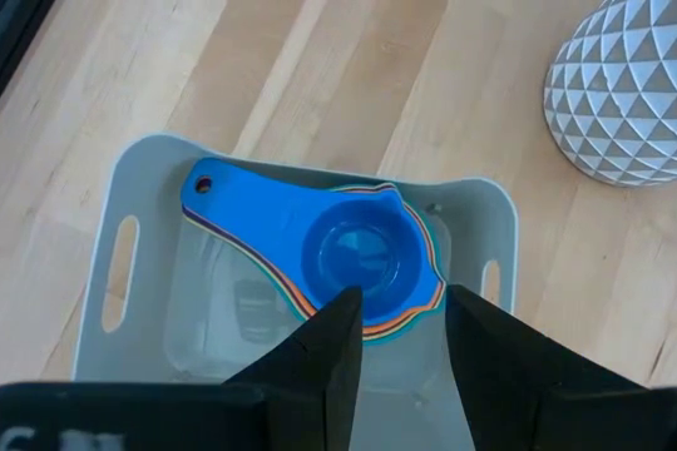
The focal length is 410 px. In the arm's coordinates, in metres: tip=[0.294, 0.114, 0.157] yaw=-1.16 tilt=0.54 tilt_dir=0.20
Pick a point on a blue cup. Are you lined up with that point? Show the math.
Blue cup: at (361, 251)
Going straight down, the gripper lands at: (351, 301)
Offset right in the image ≈ 0.000 m
Offset up in the image ≈ 0.026 m
Image right, in the arm's axes = (cos(yaw), sin(yaw)) = (cos(-1.16), sin(-1.16)) = (0.399, -0.917)
Image up, in the arm's axes = (-sin(yaw), cos(yaw)) = (0.917, 0.399)
Move = offset right · image right + offset up · image up = 0.000 · (0.399, -0.917) + 0.026 · (0.917, 0.399) = (0.024, 0.010) m
Goal = tip + move = (0.294, 0.114) + (0.024, 0.010) = (0.318, 0.124) m
Length of the move = √(0.024² + 0.010²) = 0.026 m
Lined up (within 0.02 m)? 0.026 ≥ 0.02, so no
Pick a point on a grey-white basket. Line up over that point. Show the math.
Grey-white basket: at (123, 188)
Going straight down, the gripper lands at: (351, 301)
Offset right in the image ≈ -0.113 m
Offset up in the image ≈ 0.053 m
Image right, in the arm's axes = (cos(yaw), sin(yaw)) = (cos(-1.16), sin(-1.16)) = (0.399, -0.917)
Image up, in the arm's axes = (-sin(yaw), cos(yaw)) = (0.917, 0.399)
Move = offset right · image right + offset up · image up = -0.113 · (0.399, -0.917) + 0.053 · (0.917, 0.399) = (0.004, 0.125) m
Goal = tip + move = (0.294, 0.114) + (0.004, 0.125) = (0.298, 0.239) m
Length of the move = √(0.004² + 0.125²) = 0.125 m
Lined up to begin with (within 0.02 m)? 0.125 ≥ 0.02, so no
